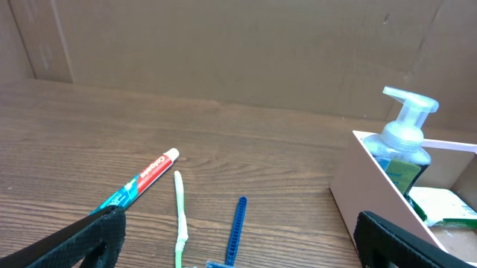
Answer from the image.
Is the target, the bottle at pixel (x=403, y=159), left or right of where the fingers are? right
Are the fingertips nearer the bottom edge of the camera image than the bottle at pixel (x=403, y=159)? yes
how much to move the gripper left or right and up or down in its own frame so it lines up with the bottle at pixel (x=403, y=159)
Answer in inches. right 7.7, then down 3.1
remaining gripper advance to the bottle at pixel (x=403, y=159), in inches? 6.8
